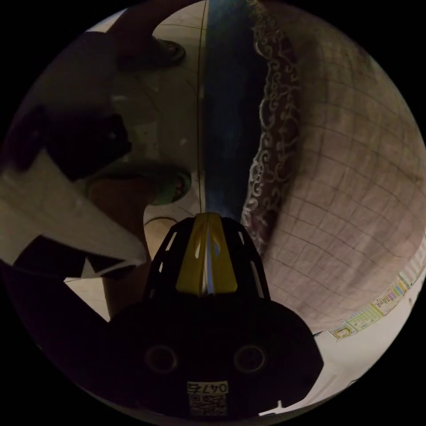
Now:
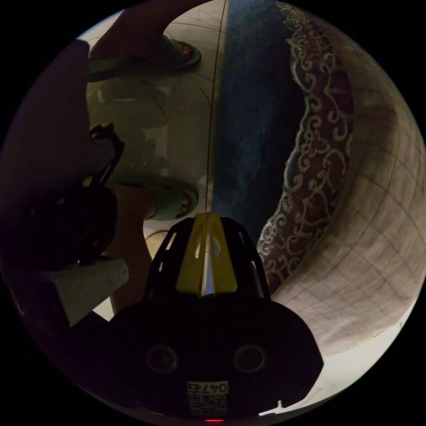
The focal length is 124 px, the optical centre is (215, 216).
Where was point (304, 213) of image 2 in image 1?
[282, 139]
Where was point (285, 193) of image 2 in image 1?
[264, 132]
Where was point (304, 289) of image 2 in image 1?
[303, 200]
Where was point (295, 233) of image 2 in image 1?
[279, 159]
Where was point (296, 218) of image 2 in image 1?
[277, 147]
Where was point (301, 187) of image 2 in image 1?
[275, 121]
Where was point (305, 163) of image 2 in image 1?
[274, 104]
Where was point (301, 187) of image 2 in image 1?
[275, 122]
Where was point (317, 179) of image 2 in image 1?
[285, 110]
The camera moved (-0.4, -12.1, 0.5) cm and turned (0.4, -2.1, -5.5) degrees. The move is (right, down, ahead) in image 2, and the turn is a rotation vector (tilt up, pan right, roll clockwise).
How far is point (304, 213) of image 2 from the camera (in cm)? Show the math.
Same point in image 1: (282, 139)
Lens distortion: too large to triangulate
Depth by eye ≈ 17.2 cm
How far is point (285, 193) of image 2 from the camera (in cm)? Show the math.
Same point in image 1: (264, 132)
Lens distortion: too large to triangulate
Depth by eye ≈ 20.8 cm
